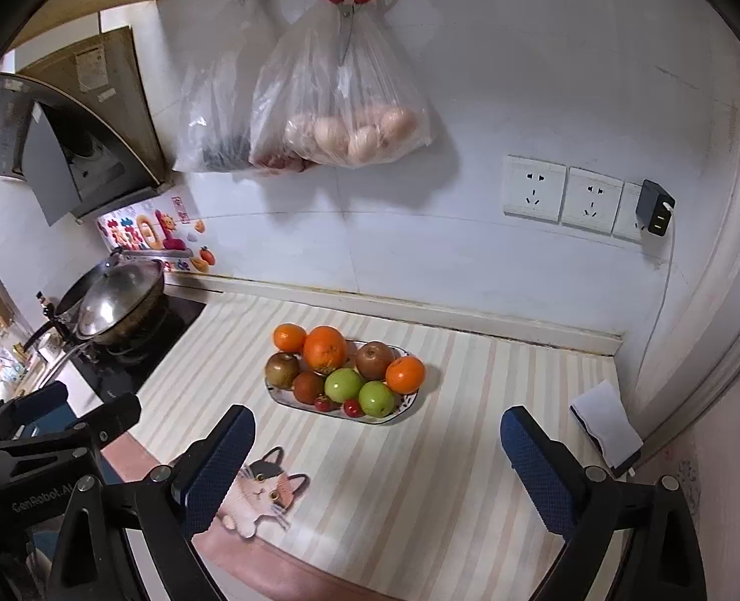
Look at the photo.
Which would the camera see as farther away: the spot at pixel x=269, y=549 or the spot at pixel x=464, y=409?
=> the spot at pixel x=464, y=409
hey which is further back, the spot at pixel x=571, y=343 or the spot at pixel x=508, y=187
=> the spot at pixel x=571, y=343
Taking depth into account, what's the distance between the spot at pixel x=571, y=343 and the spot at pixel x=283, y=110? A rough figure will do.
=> 62 centimeters
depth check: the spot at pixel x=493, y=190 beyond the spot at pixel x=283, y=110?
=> yes
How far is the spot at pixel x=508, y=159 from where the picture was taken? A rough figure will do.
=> 36 centimeters
